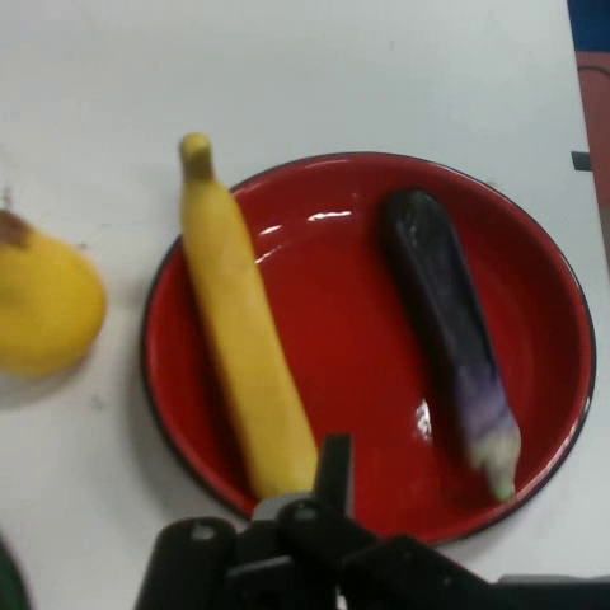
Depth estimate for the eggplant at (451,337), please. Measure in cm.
Somewhere near 42.1cm.
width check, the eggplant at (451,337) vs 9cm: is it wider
no
